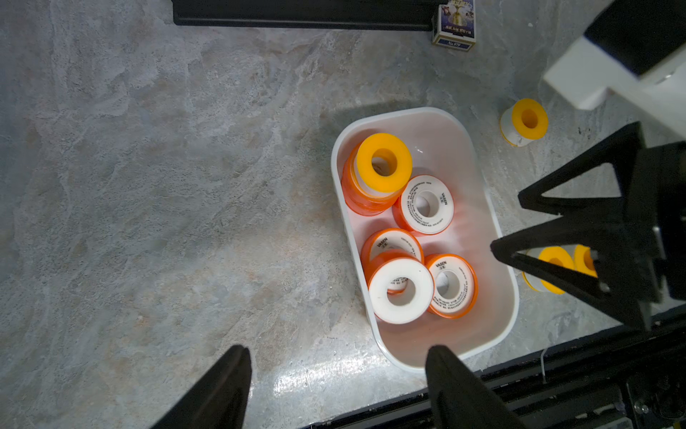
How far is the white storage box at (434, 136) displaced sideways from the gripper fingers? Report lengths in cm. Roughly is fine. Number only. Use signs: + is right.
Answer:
+12
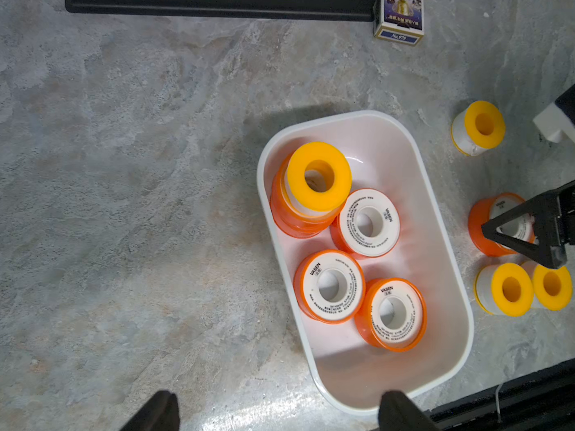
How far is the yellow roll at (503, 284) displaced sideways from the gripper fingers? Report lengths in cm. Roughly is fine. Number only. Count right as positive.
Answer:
+27
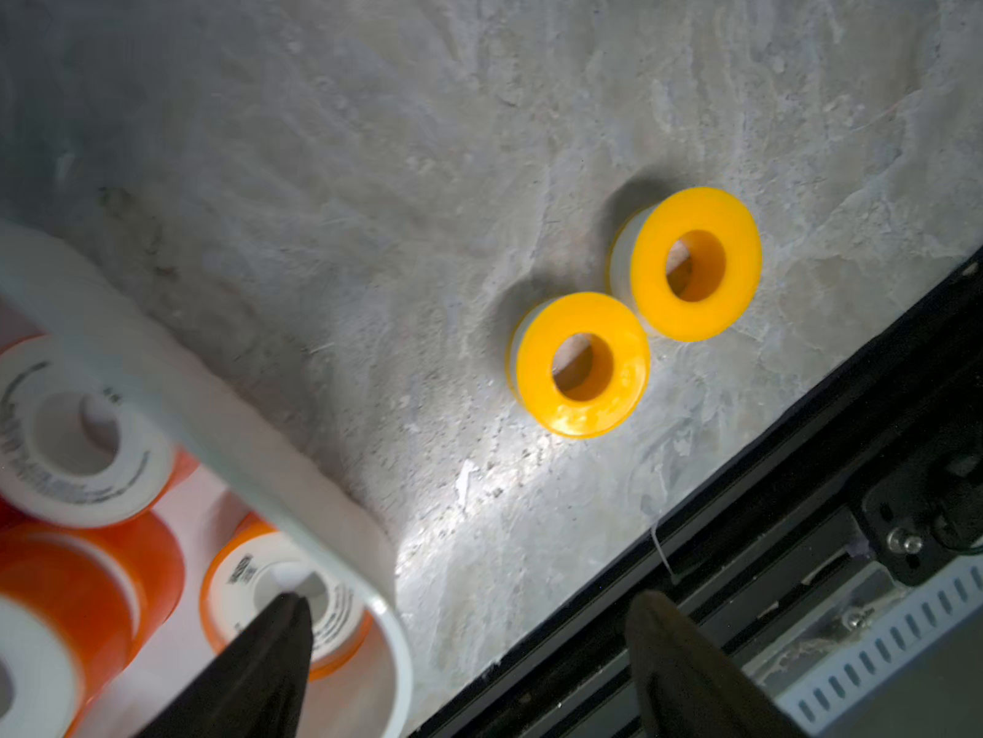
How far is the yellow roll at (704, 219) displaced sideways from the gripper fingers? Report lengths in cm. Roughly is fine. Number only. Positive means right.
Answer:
+9
